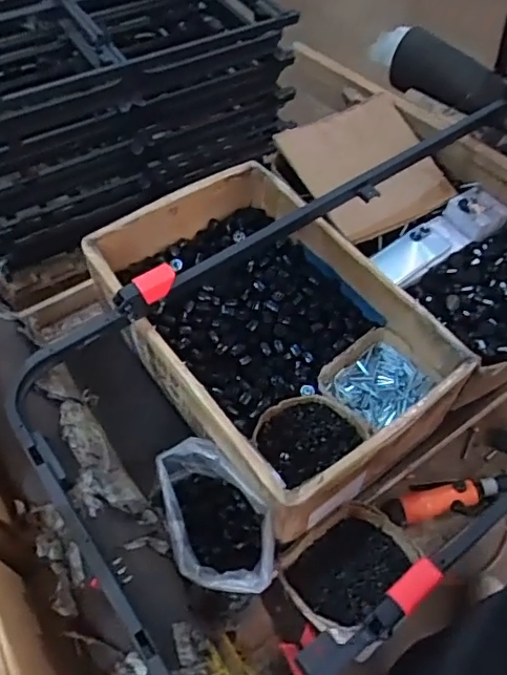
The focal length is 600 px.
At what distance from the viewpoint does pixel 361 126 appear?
1096 millimetres

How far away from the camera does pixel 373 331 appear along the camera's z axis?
3.037 feet

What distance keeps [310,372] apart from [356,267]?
0.598 ft

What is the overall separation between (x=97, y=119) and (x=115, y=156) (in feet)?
0.477

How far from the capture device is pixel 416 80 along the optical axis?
121.8cm

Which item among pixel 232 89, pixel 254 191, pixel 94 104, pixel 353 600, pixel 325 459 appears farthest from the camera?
pixel 232 89

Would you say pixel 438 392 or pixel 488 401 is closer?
pixel 438 392

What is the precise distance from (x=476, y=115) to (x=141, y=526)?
833 millimetres

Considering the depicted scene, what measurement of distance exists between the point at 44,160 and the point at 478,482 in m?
1.347

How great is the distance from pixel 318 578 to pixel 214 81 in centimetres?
134.5

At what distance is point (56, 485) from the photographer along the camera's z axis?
2.143 feet

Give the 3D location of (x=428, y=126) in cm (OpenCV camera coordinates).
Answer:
(33.5, -40.3, 111.7)

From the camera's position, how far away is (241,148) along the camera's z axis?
75.69 inches

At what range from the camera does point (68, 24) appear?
1.760 meters

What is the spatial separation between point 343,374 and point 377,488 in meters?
0.182

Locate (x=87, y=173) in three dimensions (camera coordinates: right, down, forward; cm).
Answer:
(-48.1, -47.5, 171.7)

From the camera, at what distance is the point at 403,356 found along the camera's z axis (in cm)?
94.3

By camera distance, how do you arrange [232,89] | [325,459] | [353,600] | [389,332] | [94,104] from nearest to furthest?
[353,600] → [325,459] → [389,332] → [94,104] → [232,89]

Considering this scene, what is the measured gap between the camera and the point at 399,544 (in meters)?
0.812

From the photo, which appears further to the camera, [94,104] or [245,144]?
[245,144]

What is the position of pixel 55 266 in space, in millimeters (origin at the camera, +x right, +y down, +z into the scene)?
(-593, -214, 1782)

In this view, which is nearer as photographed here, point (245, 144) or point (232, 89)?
point (232, 89)

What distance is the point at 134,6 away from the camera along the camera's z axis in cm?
199.9
